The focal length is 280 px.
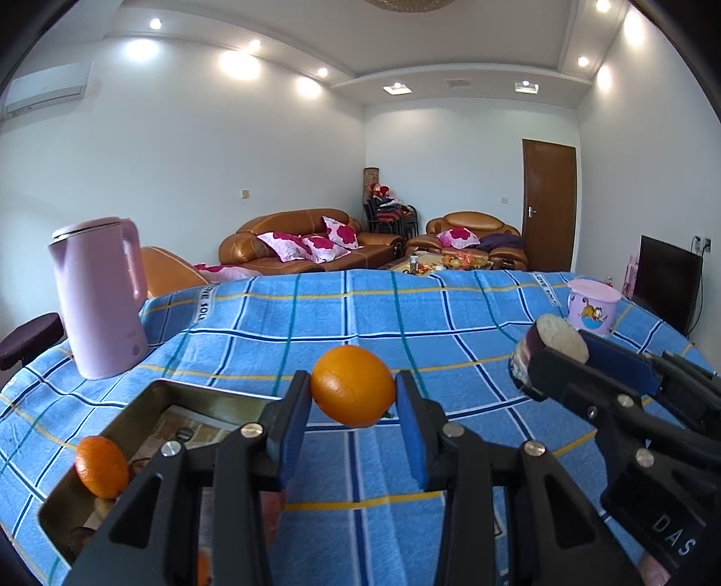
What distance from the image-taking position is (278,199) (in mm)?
2871

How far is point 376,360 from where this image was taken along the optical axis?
12.0 centimetres

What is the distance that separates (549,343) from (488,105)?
4754mm

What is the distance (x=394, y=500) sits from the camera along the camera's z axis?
0.505 ft

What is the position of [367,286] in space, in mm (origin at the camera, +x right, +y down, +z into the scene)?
(22, -34, 430)

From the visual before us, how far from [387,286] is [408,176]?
422.5cm

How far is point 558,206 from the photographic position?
10.073 feet

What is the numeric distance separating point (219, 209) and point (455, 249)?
2.60 m

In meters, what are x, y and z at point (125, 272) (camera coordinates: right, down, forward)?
(-0.332, -0.053, 0.298)

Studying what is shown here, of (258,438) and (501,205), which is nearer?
(258,438)

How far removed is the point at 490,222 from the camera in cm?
335.5

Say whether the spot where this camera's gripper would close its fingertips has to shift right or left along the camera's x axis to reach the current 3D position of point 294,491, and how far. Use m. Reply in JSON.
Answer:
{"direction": "left", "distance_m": 0.041}

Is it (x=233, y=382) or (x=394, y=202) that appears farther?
(x=394, y=202)

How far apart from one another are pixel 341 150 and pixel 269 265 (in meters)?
2.60

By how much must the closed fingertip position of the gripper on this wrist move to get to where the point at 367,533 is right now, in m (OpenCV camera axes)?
(0.009, 0.107, 0.001)

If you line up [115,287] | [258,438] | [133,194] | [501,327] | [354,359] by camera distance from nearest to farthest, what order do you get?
1. [258,438]
2. [354,359]
3. [115,287]
4. [501,327]
5. [133,194]

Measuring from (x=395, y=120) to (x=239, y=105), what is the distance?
272.6cm

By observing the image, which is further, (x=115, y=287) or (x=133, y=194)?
(x=133, y=194)

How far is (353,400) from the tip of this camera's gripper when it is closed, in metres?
0.02

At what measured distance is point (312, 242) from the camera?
258.2cm

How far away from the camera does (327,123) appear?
10.741 feet

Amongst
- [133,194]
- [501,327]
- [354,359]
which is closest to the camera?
[354,359]

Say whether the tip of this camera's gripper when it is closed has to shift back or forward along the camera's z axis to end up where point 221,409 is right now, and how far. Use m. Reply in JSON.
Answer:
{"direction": "forward", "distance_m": 0.084}

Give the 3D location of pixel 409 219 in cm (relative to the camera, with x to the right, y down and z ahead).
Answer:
(85.1, -133.0, 393.6)

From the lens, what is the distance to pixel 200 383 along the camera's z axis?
0.903ft

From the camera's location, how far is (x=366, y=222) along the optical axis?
4346mm

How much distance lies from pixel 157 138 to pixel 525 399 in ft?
8.81
